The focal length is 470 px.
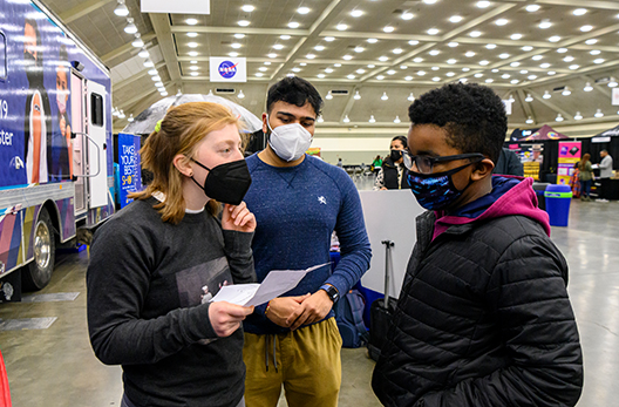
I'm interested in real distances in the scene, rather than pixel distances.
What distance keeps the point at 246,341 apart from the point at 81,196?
5.55 metres

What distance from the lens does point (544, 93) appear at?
2904cm

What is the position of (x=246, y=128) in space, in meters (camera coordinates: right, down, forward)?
(-0.21, -0.25, 1.57)

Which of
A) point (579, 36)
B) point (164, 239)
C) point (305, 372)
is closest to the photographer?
point (164, 239)

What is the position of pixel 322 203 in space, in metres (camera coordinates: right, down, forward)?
(0.05, 0.00, 1.84)

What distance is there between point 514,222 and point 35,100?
16.0 feet

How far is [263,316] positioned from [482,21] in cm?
1605

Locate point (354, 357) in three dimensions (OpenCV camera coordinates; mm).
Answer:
(371, 1268, 3892)

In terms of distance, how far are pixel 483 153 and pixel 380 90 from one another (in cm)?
2928

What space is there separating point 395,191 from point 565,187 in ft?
30.0

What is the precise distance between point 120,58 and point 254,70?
786 centimetres

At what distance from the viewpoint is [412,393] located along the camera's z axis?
117 centimetres

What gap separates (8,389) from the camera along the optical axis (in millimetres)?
2995

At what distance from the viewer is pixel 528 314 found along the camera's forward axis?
999 mm

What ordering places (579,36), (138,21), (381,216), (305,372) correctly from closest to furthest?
(305,372)
(381,216)
(138,21)
(579,36)

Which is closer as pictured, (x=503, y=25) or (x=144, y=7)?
(x=144, y=7)

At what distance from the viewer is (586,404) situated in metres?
3.20

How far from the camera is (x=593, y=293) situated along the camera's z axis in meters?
5.84

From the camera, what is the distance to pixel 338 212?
76.7 inches

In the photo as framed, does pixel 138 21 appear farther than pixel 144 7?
Yes

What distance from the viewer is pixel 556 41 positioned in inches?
734

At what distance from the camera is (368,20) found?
1548 cm

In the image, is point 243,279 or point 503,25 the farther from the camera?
point 503,25
